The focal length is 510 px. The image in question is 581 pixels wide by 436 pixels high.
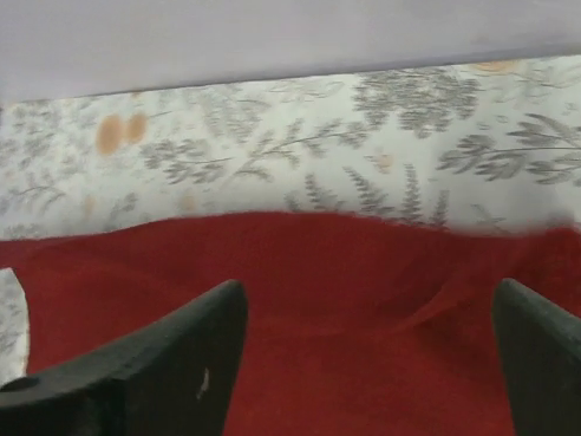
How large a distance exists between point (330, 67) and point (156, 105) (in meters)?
0.182

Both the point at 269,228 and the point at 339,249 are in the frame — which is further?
the point at 269,228

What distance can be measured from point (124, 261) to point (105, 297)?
4.1 cm

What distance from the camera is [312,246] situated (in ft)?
1.044

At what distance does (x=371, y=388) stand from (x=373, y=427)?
0.021 meters

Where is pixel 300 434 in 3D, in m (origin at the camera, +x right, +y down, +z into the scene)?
(0.007, 0.127, 0.301)

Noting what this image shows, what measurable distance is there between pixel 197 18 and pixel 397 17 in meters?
0.115

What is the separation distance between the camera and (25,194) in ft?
1.907

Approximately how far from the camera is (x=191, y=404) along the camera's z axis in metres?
0.110

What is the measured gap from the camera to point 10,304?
0.568 meters

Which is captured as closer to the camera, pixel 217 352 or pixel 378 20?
pixel 217 352

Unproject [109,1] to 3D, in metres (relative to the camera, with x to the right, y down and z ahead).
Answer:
(-0.096, -0.117, 0.295)

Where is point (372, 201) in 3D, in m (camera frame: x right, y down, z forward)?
(0.049, -0.010, 0.298)

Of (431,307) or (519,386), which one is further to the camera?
(431,307)

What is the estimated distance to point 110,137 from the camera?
49.1 cm

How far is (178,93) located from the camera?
17.12 inches

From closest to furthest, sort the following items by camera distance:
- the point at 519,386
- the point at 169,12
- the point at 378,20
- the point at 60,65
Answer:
the point at 519,386 < the point at 378,20 < the point at 169,12 < the point at 60,65

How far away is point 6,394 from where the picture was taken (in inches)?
2.92

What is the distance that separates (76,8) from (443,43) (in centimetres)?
20.9

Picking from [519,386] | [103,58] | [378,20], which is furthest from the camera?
[103,58]

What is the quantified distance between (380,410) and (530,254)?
116 millimetres

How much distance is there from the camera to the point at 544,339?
0.322 feet

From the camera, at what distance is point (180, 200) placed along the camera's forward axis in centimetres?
41.3
